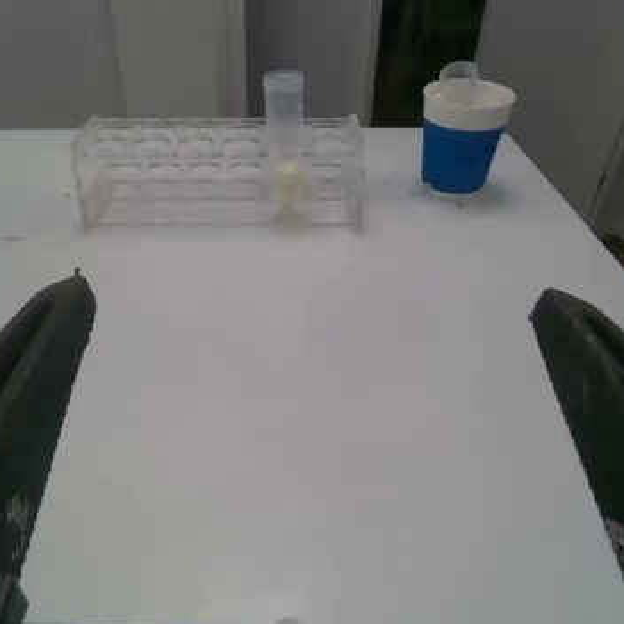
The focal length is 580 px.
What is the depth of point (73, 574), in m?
0.26
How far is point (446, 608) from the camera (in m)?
0.25
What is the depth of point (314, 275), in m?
0.44
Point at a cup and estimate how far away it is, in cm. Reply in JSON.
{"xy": [469, 104], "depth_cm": 50.3}
